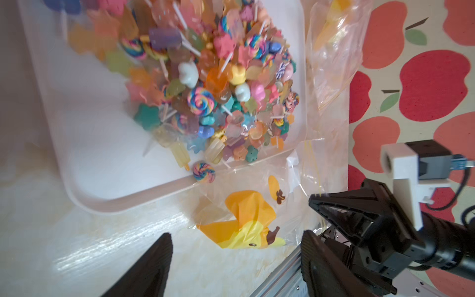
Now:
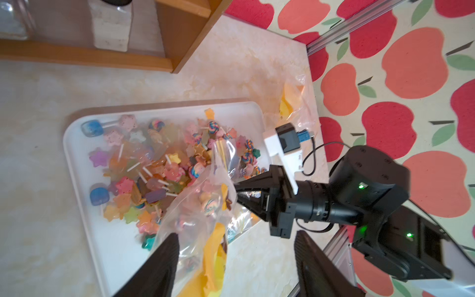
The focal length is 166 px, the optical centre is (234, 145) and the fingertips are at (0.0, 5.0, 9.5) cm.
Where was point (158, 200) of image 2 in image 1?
[167, 48]
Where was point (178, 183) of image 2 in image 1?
[200, 35]
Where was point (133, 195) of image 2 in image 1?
[124, 26]
